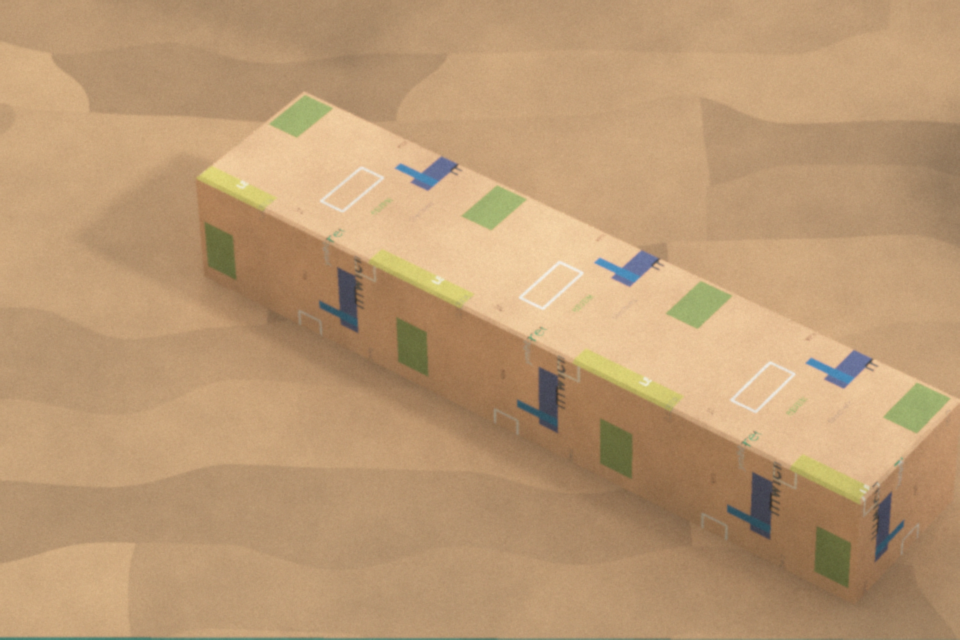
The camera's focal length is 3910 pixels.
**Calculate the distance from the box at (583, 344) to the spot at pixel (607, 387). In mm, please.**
14

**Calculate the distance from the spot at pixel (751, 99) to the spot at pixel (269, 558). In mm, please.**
215

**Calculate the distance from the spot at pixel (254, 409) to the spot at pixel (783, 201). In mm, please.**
158

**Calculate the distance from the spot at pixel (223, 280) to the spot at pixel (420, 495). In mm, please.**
94

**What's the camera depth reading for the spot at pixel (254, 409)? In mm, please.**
983

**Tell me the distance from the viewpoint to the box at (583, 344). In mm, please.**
947

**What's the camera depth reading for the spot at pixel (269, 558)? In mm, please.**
943

